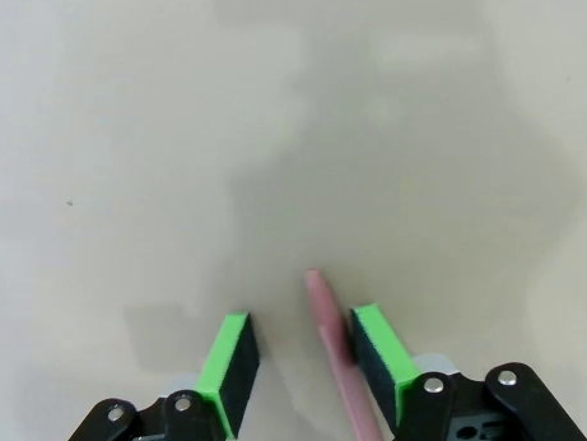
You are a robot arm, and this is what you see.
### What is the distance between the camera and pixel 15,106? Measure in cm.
14.4 cm.

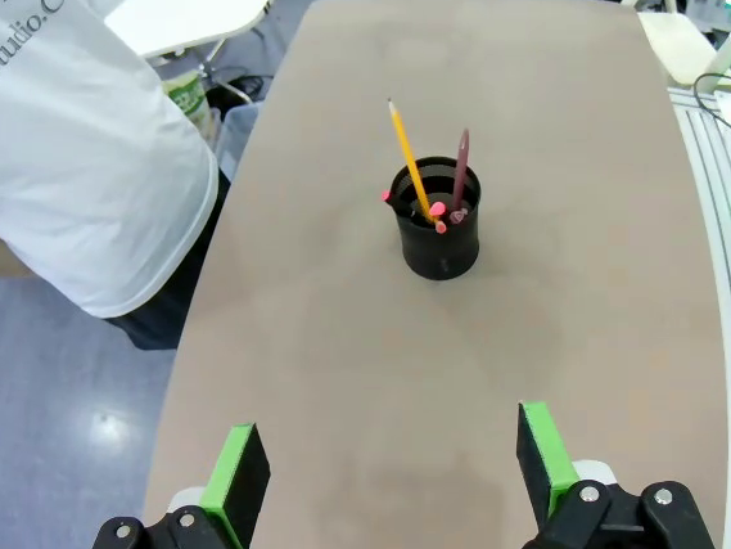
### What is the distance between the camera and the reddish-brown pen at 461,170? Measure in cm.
37.2 cm.

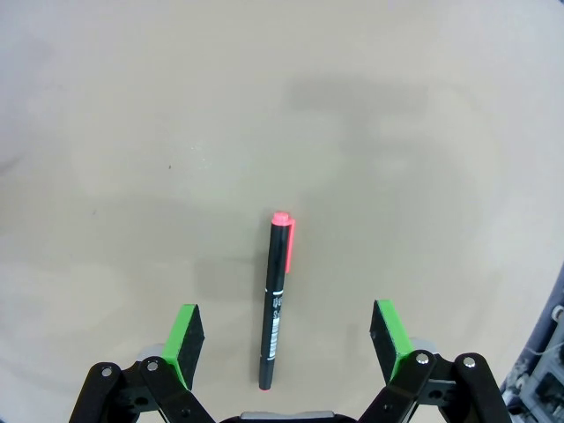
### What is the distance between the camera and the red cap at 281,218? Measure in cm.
18.1 cm.

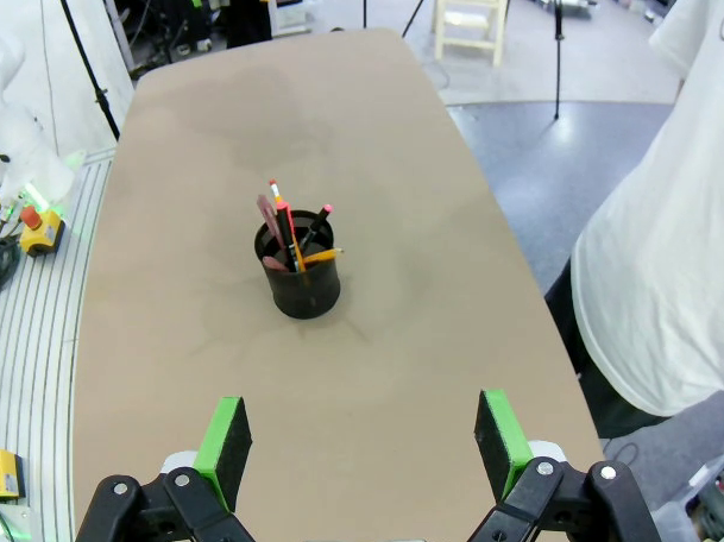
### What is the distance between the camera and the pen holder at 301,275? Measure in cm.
42.6 cm.

